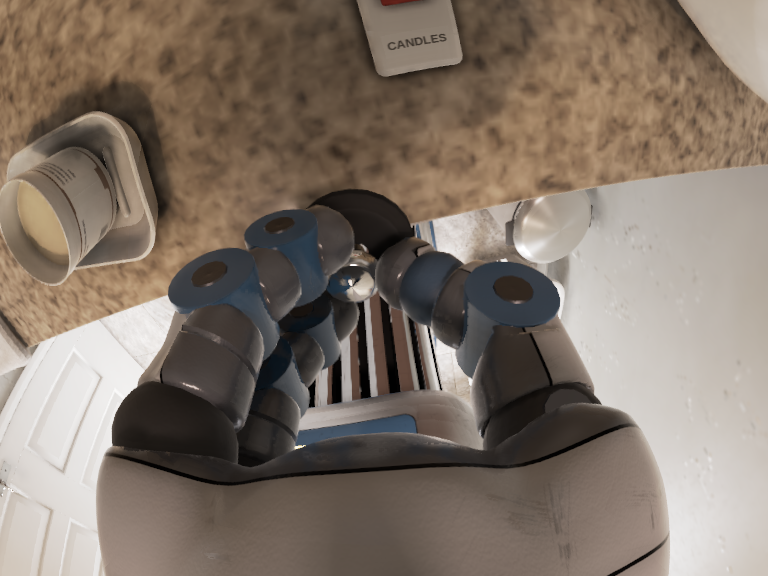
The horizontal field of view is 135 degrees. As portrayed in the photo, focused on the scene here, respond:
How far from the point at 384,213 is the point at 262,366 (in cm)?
6.6

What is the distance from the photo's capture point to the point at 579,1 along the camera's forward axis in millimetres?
101

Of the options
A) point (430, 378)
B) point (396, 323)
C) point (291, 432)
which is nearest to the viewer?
point (291, 432)

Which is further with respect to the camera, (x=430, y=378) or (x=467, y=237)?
(x=467, y=237)

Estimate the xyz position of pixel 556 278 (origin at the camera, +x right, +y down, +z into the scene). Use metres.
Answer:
(0.680, -0.037, 1.167)

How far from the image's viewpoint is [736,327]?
1.112ft

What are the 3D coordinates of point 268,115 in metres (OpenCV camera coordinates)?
(-0.056, -0.083, 0.136)

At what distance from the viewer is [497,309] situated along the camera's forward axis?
0.07m

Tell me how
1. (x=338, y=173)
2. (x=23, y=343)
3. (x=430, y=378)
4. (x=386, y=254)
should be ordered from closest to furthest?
(x=386, y=254), (x=338, y=173), (x=23, y=343), (x=430, y=378)

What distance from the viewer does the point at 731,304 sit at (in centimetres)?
34.9

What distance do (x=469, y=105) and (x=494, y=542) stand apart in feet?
0.55

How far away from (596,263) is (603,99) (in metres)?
0.88

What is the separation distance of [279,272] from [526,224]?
78.3 centimetres

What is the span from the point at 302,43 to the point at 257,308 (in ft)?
0.41

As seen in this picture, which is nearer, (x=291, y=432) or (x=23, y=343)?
(x=291, y=432)

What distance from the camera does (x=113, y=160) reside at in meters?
0.13

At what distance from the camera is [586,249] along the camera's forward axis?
888 mm

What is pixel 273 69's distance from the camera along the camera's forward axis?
4.82 inches

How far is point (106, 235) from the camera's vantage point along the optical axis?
0.15 metres

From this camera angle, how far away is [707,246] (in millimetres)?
394

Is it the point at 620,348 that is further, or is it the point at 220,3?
the point at 620,348

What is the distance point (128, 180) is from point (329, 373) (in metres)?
0.42

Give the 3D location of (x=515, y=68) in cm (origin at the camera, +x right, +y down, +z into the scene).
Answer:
(6.6, -11.0, 12.9)
